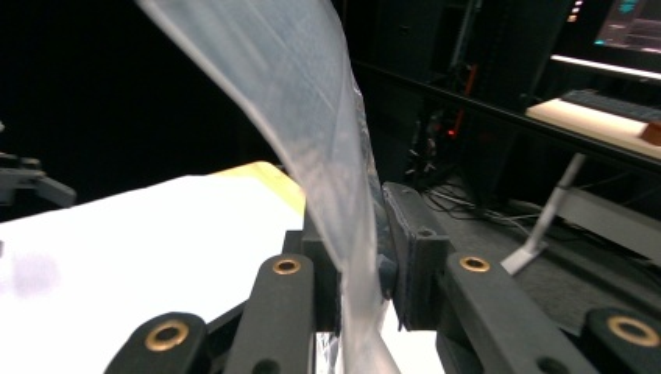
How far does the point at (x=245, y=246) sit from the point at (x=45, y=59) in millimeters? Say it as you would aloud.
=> eight hundred sixty millimetres
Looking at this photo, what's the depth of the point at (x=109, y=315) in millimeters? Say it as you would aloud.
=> three hundred eighty-seven millimetres
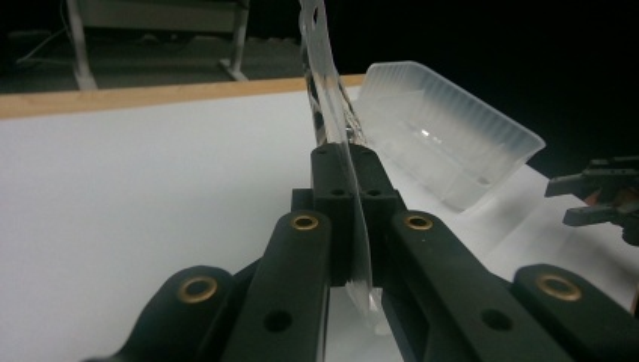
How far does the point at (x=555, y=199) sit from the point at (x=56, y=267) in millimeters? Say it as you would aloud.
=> six hundred forty-three millimetres
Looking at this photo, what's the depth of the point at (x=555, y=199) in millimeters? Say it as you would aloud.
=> five hundred twenty-nine millimetres
